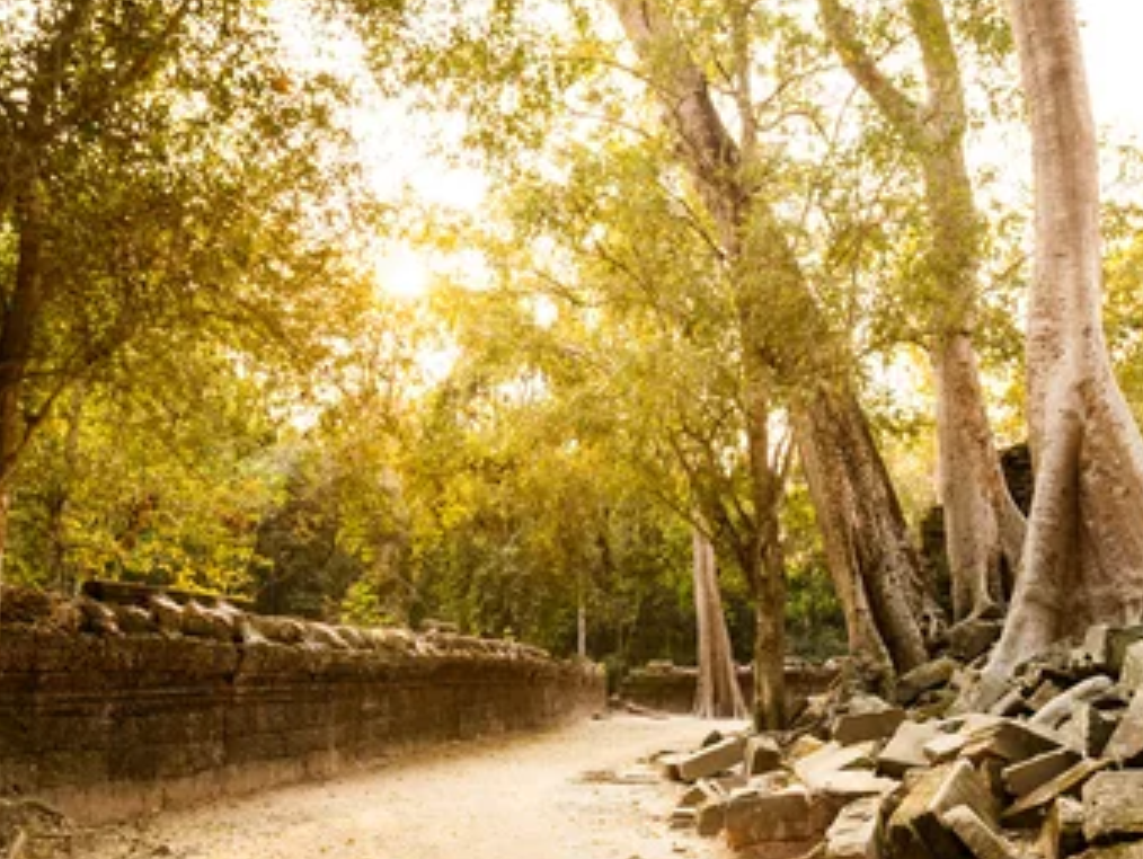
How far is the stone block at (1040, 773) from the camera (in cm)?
456.6
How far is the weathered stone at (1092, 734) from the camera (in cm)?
457.4
